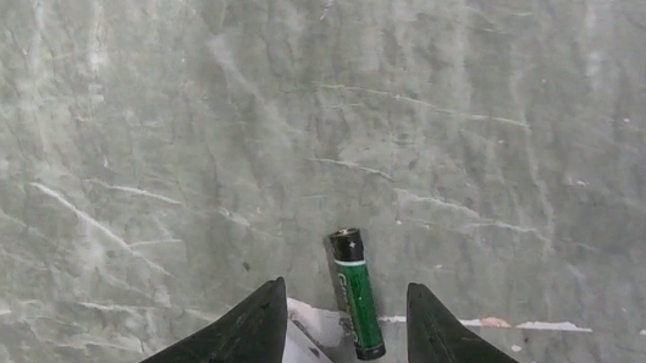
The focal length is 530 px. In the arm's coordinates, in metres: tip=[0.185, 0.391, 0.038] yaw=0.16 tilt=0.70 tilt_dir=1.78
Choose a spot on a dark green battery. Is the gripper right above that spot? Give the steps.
Dark green battery: at (344, 238)
Spot straight below the gripper: (349, 277)
Offset right in the image: about -0.001 m
Offset up in the image: about 0.012 m
Image right, in the arm's axes = (cos(yaw), sin(yaw)) = (cos(0.16), sin(0.16)) = (0.987, 0.159)
Image up, in the arm's axes = (-sin(yaw), cos(yaw)) = (-0.159, 0.987)
Move = offset right * image right + offset up * image up = -0.001 * (0.987, 0.159) + 0.012 * (-0.159, 0.987) = (-0.003, 0.012) m
Target = tip + move = (0.185, 0.391) + (-0.003, 0.012) = (0.182, 0.403) m
Distance to move = sqrt((-0.003)^2 + 0.012^2) = 0.012 m
Lined up (within 0.02 m)? 0.012 < 0.02, so yes
